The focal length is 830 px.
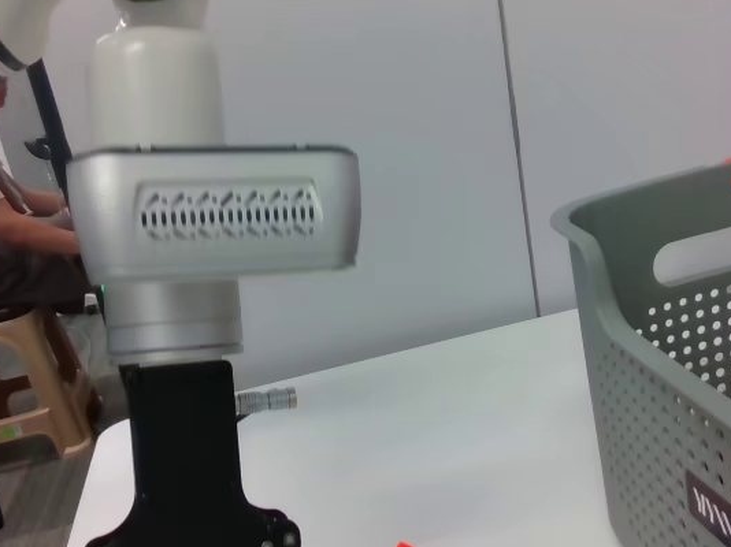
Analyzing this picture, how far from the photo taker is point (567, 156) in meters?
0.76

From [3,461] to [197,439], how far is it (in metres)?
2.29

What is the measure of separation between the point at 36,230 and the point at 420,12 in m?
1.70

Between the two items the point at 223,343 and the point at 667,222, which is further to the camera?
the point at 667,222

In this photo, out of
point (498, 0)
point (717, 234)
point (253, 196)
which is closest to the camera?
point (253, 196)

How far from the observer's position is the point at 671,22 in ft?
2.39

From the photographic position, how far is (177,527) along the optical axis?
0.36 meters

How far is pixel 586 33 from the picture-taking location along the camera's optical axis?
0.73 metres

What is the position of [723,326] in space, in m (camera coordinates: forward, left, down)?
(0.494, -0.211, 0.031)

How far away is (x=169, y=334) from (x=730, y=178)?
32.0 centimetres

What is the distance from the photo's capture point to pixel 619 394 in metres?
0.40

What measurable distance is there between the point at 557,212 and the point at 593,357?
0.08m

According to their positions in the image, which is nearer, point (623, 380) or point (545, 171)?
point (623, 380)

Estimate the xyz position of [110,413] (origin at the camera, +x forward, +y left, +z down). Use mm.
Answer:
(2542, 782, 430)

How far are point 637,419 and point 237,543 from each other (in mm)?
189

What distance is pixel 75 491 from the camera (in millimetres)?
2121

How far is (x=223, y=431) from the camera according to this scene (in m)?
0.36

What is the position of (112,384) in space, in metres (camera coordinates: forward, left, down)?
(2.724, 0.828, 0.367)

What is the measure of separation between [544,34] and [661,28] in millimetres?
103

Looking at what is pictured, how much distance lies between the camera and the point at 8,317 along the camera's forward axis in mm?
2308

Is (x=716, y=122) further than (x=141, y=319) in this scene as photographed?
Yes

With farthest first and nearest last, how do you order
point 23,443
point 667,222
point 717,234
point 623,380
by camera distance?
1. point 23,443
2. point 717,234
3. point 667,222
4. point 623,380

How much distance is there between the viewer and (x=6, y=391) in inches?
104.29
